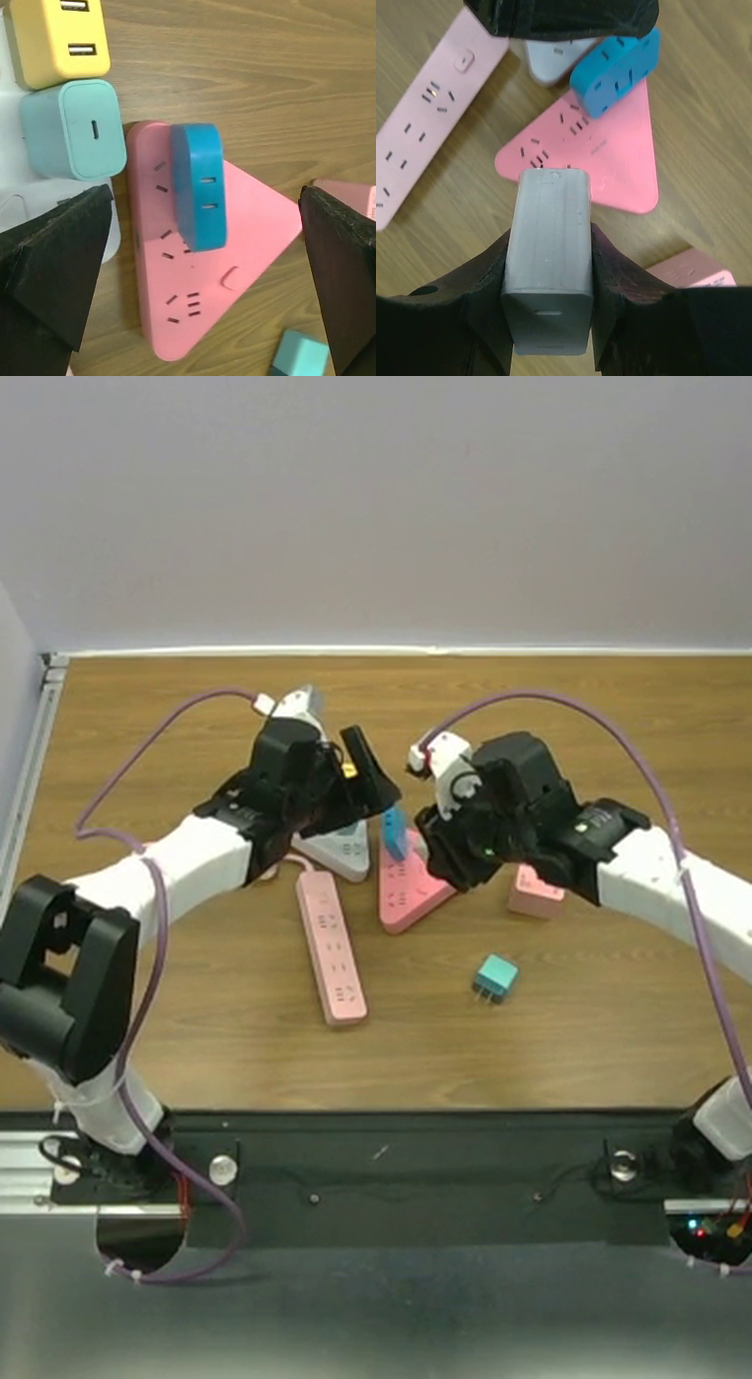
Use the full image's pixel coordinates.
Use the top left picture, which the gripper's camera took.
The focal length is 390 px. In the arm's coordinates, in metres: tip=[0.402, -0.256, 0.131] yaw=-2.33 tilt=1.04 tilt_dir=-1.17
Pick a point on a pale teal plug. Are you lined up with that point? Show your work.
Pale teal plug: at (73, 130)
Spot straight below the gripper: (110, 179)
Offset right in the picture ~ -0.041 m
Offset up in the picture ~ 0.024 m
Picture right, in the arm's axes = (cos(yaw), sin(yaw)) = (cos(-2.33), sin(-2.33)) = (-0.688, -0.725)
Picture up, in the arm's axes = (-sin(yaw), cos(yaw)) = (0.725, -0.688)
Move = offset right * picture right + offset up * picture up = -0.041 * (-0.688, -0.725) + 0.024 * (0.725, -0.688) = (0.046, 0.013) m
Goal = tip + move = (0.402, -0.256) + (0.046, 0.013) = (0.448, -0.243) m
Distance to move = sqrt(0.046**2 + 0.013**2) = 0.048 m
Lined up (within 0.02 m)? 0.048 >= 0.02, so no
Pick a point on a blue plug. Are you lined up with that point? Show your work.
Blue plug: at (198, 183)
Spot straight below the gripper: (110, 179)
Offset right in the picture ~ 0.013 m
Offset up in the picture ~ 0.000 m
Picture right, in the arm's axes = (cos(yaw), sin(yaw)) = (cos(-2.33), sin(-2.33)) = (-0.688, -0.725)
Picture up, in the arm's axes = (-sin(yaw), cos(yaw)) = (0.725, -0.688)
Move = offset right * picture right + offset up * picture up = 0.013 * (-0.688, -0.725) + 0.000 * (0.725, -0.688) = (-0.009, -0.009) m
Goal = tip + move = (0.402, -0.256) + (-0.009, -0.009) = (0.393, -0.265) m
Distance to move = sqrt((-0.009)**2 + (-0.009)**2) = 0.013 m
Lined up (within 0.02 m)? 0.013 < 0.02, so yes
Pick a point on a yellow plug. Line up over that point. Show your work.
Yellow plug: at (60, 29)
Spot straight below the gripper: (110, 179)
Offset right in the picture ~ -0.047 m
Offset up in the picture ~ 0.064 m
Picture right, in the arm's axes = (cos(yaw), sin(yaw)) = (cos(-2.33), sin(-2.33)) = (-0.688, -0.725)
Picture up, in the arm's axes = (-sin(yaw), cos(yaw)) = (0.725, -0.688)
Move = offset right * picture right + offset up * picture up = -0.047 * (-0.688, -0.725) + 0.064 * (0.725, -0.688) = (0.079, -0.010) m
Goal = tip + move = (0.402, -0.256) + (0.079, -0.010) = (0.481, -0.266) m
Distance to move = sqrt(0.079**2 + (-0.010)**2) = 0.080 m
Lined up already (within 0.02 m)? 0.080 >= 0.02, so no
